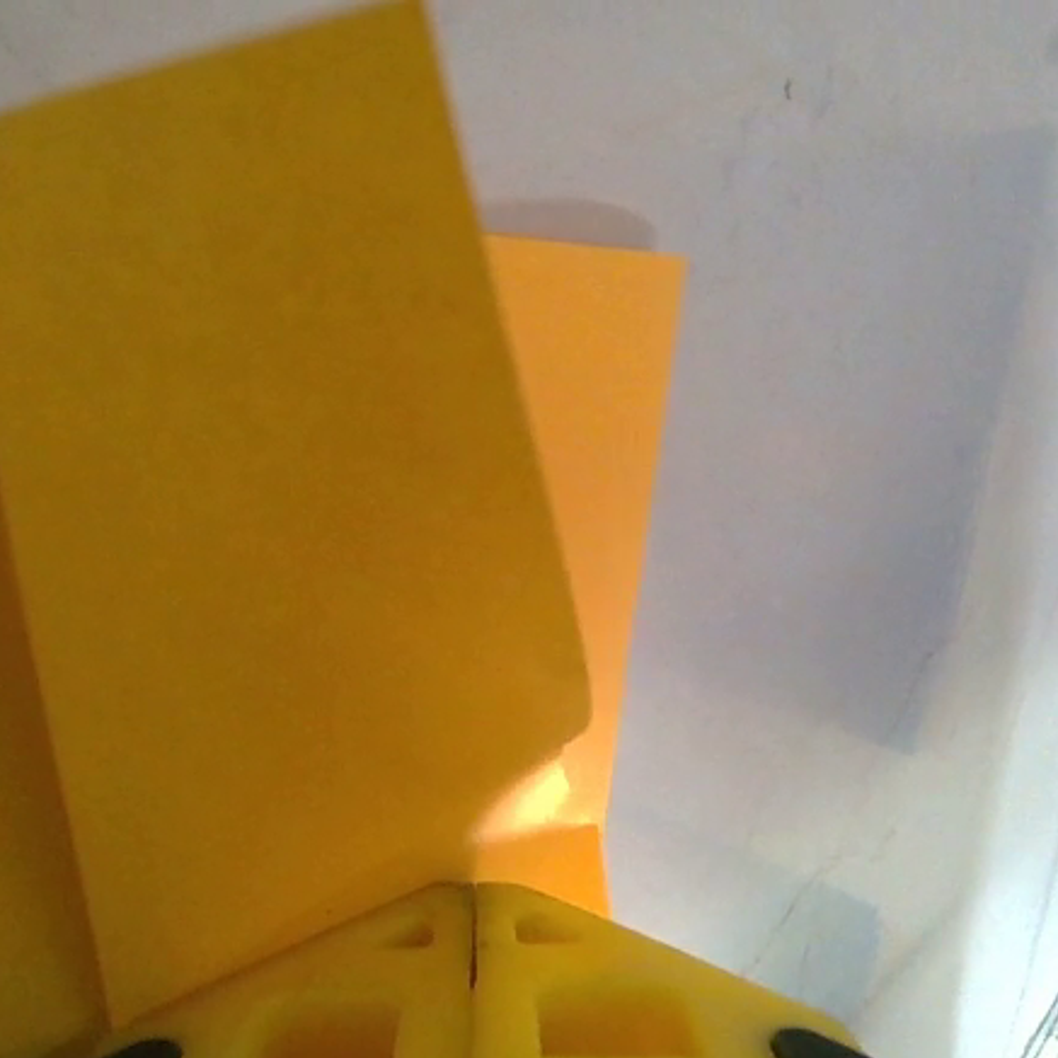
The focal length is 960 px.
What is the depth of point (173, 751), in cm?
6.3
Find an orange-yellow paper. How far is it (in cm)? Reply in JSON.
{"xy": [294, 579], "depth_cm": 6.6}
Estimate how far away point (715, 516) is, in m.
0.114
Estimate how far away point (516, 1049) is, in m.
0.063
